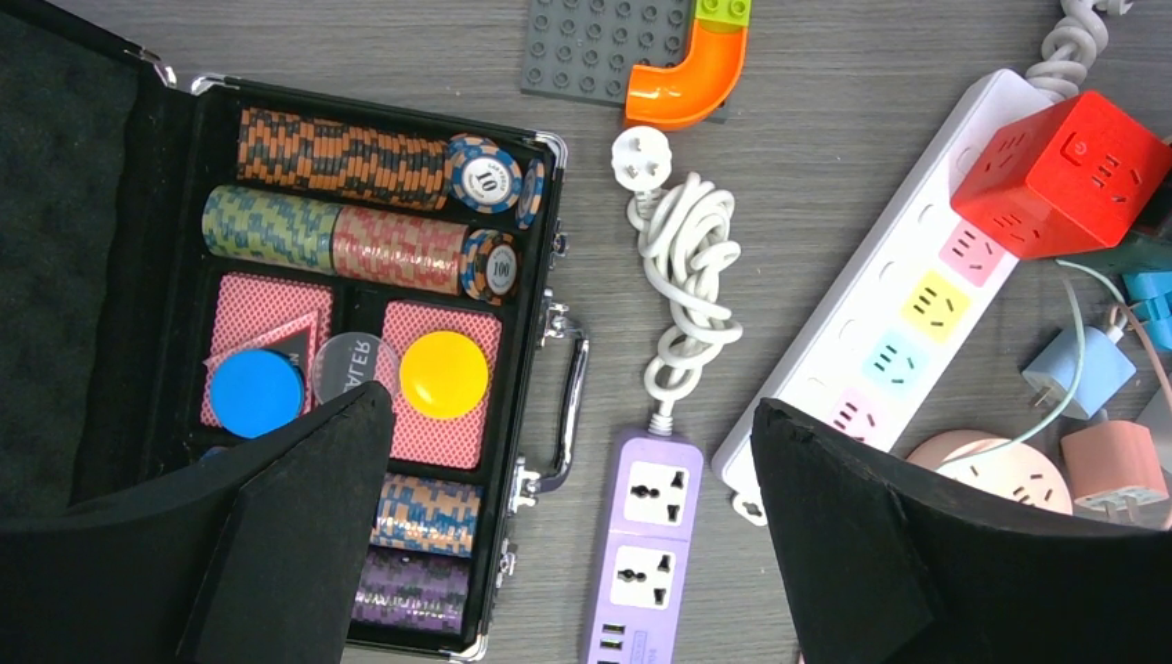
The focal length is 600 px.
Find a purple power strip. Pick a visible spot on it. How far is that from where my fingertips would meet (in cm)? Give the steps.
Where the fingertips would meet: pixel (573, 407), depth ≈ 14.9 cm
Purple power strip: pixel (632, 623), depth ≈ 34.4 cm
Forward = object depth − fingertip depth = 34.4 − 14.9 = 19.5 cm
Right of the fingertips ≈ 3.0 cm
Down from the fingertips ≈ 14.9 cm
Total distance = √(forward² + right² + down²) = √(19.5² + 3.0² + 14.9²) = 24.7 cm
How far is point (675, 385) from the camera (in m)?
0.353
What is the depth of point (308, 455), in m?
0.101
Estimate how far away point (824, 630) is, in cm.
10.3
